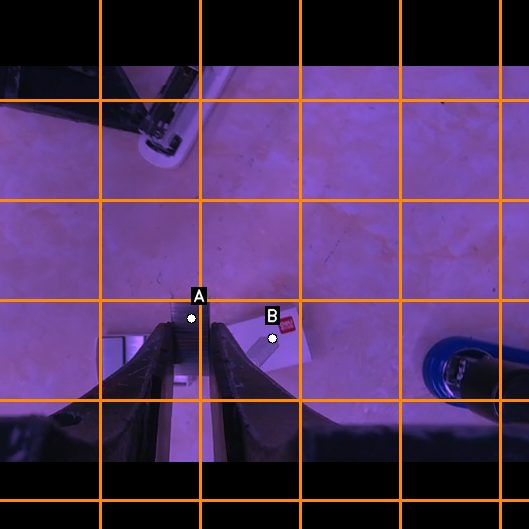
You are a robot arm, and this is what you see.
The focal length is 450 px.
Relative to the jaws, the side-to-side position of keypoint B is 0.041 m right.
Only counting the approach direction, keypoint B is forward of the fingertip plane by 0.048 m.
